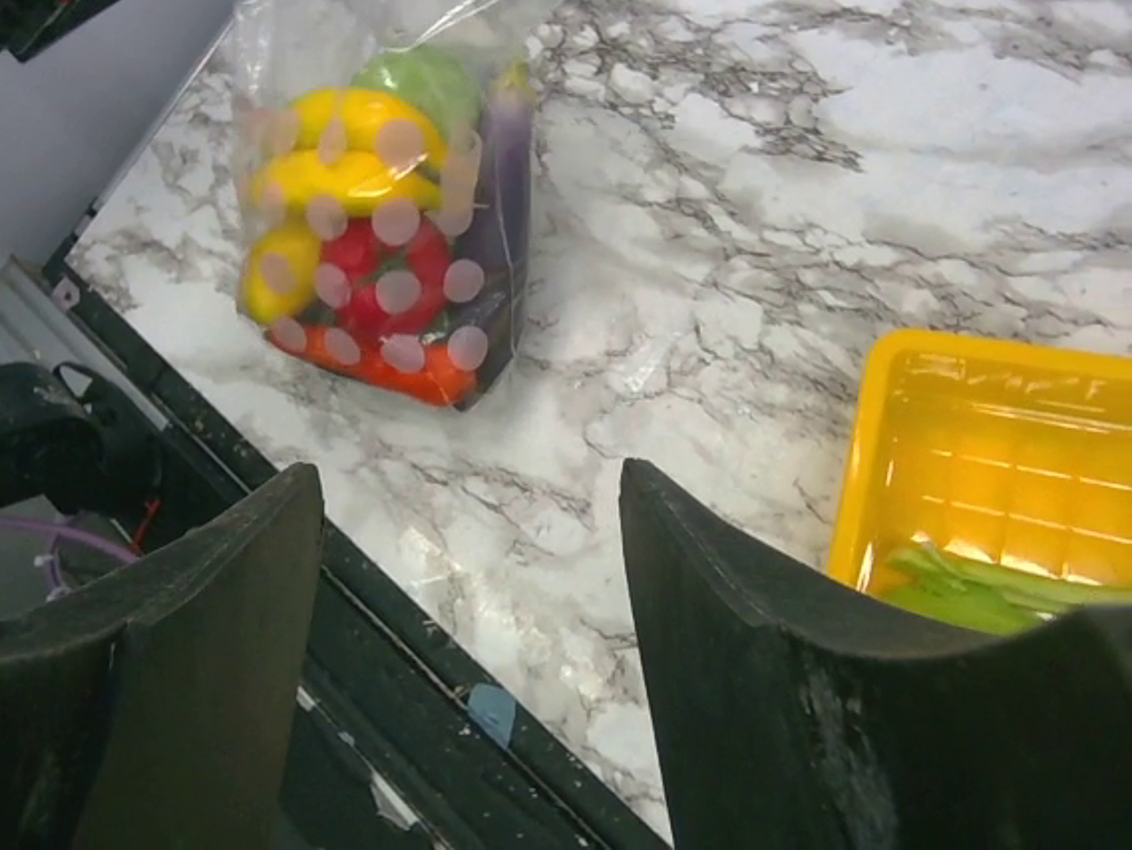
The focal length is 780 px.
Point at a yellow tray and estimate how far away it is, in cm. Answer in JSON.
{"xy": [993, 446], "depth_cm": 39.9}
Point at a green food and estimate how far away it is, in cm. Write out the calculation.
Pixel: (422, 74)
Edges: (379, 56), (477, 112)
Apparent span = √((477 − 379)² + (112 − 56)²) = 113 px
Real span ≈ 6.1 cm
Distance from the camera = focal length × real span / apparent span = 780 × 6.1 / 113 = 42.1 cm
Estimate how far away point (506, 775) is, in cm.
44.8
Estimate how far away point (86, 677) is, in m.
0.06
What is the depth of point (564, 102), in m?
0.56
